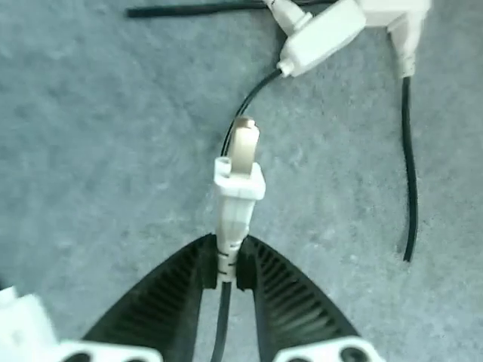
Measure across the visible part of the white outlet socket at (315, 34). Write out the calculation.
Physical span: about 2.4 cm
Endpoints: (307, 22), (331, 55)
Span in the image = sqrt((331 - 307)^2 + (55 - 22)^2) = 41 px
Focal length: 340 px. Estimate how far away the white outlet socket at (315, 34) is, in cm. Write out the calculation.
Depth = focal length * physical span / span in the image = 340 * 2.4 / 41 = 19.9 cm
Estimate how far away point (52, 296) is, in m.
0.195
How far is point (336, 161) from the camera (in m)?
0.235
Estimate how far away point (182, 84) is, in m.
0.210
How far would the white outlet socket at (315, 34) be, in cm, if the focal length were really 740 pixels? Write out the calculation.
Depth = focal length * physical span / span in the image = 740 * 2.4 / 41 = 43.3 cm
